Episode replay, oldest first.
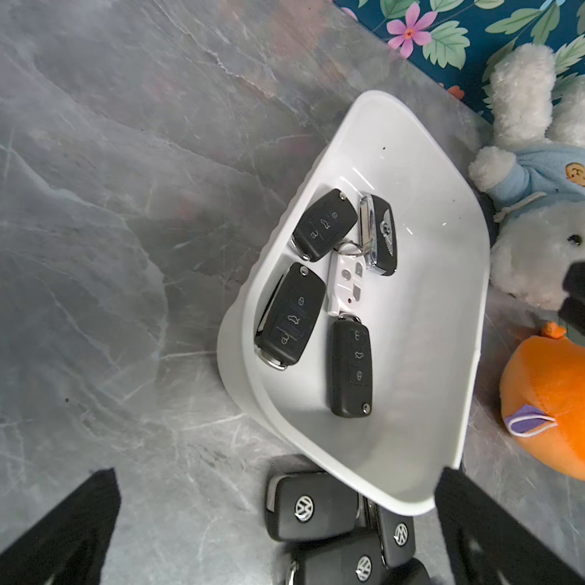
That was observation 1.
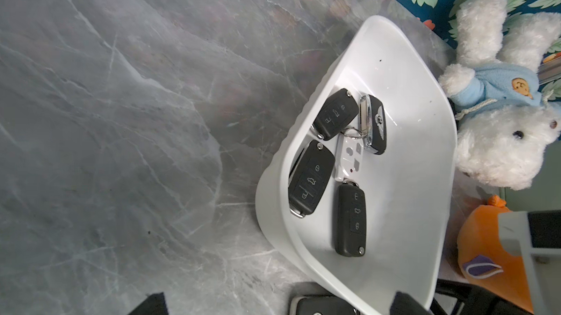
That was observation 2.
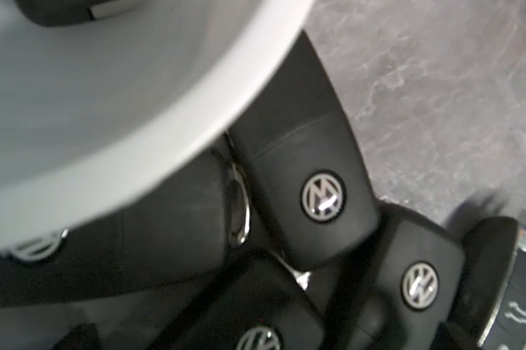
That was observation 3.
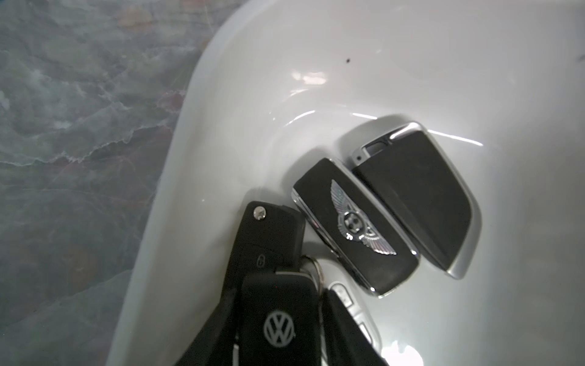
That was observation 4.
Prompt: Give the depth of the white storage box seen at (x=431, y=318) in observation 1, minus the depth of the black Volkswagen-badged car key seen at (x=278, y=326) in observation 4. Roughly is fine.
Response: 8 inches

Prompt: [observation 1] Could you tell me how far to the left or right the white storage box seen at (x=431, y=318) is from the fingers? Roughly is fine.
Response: 5 inches right

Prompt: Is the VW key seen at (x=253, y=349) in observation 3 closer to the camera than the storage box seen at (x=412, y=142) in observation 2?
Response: Yes

